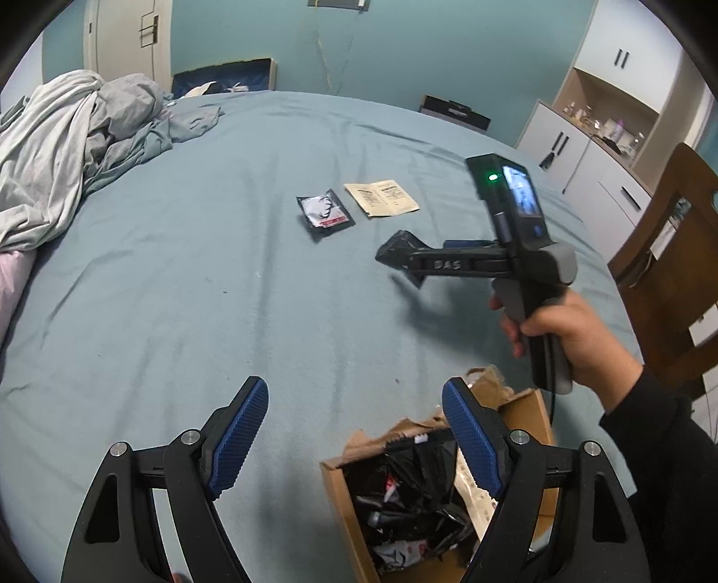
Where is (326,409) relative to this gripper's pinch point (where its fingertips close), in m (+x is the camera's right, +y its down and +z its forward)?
(-0.025, 0.054, 0.095)

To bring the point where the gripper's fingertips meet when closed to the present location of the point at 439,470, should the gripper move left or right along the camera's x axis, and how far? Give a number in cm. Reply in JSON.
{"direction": "right", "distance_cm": 4.7}

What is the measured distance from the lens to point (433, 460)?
13.4 cm

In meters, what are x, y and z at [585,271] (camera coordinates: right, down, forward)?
(0.486, -0.074, 0.437)

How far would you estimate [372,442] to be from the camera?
0.143 meters

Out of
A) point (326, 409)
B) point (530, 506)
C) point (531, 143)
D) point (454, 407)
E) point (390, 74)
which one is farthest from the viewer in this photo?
point (531, 143)

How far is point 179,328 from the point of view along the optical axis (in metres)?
0.232

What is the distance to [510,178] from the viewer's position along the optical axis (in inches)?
6.91

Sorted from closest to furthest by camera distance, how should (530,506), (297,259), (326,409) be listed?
1. (530,506)
2. (326,409)
3. (297,259)

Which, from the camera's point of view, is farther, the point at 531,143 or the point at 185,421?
the point at 531,143

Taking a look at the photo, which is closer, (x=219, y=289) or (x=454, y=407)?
(x=454, y=407)

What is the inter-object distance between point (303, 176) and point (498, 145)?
0.734m

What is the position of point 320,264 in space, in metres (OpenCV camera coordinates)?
(-0.040, -0.046, 0.306)

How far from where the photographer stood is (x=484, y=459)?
0.231 feet

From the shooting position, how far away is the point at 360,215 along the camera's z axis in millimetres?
365

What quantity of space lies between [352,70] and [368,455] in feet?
5.814

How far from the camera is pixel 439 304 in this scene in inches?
12.25

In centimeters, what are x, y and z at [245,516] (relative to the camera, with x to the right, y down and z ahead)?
(-8.9, 16.8, 16.0)

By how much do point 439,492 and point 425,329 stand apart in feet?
0.609

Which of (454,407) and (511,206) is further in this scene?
(511,206)

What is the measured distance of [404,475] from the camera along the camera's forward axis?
4.96 inches

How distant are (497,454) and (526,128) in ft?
6.837

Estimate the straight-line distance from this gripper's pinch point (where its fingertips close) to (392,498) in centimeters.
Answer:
8.1

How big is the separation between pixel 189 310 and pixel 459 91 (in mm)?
1808

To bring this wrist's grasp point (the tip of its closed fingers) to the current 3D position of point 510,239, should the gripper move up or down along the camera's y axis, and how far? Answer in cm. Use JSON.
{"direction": "up", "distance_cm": 8.5}

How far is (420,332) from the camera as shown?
0.285 m

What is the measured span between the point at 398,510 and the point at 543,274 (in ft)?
0.595
